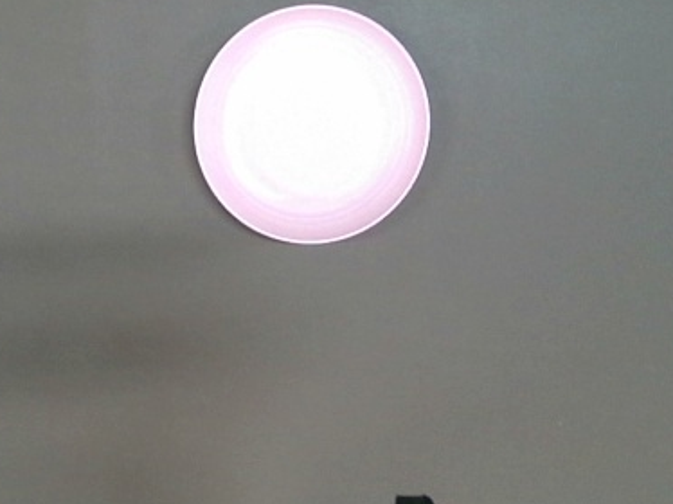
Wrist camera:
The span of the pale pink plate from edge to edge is 19.7 centimetres.
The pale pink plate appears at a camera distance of 59.9 centimetres.
